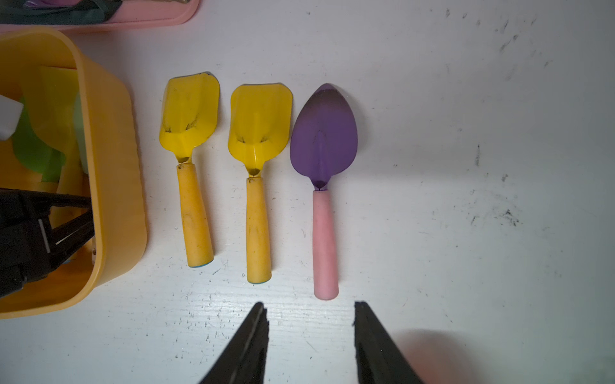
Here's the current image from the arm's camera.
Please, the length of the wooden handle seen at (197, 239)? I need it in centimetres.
10.0 centimetres.

